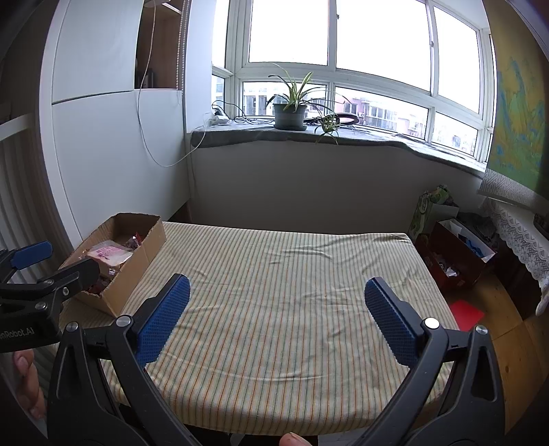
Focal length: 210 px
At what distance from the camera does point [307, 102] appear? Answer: 77.9 centimetres
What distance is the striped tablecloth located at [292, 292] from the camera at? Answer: 35.1 centimetres
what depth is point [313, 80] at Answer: 126.0 centimetres
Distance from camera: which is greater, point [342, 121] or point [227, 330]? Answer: Point [342, 121]
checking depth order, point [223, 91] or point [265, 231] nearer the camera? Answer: Point [265, 231]
